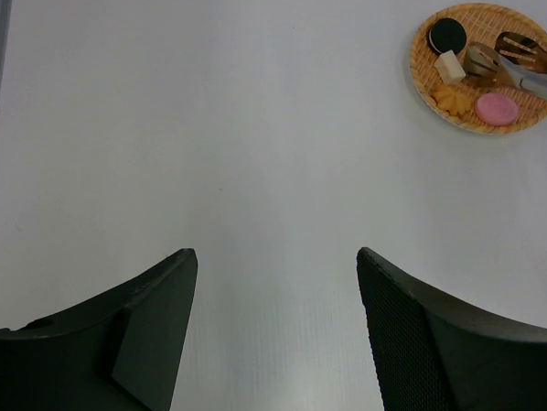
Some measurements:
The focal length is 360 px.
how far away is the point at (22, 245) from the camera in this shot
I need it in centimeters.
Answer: 38.4
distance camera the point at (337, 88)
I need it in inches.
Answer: 17.1
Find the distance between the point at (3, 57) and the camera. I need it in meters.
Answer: 0.453
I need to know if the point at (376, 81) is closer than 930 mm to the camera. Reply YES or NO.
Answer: YES
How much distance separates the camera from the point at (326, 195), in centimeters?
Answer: 39.8
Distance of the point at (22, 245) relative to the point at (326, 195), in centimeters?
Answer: 33.8
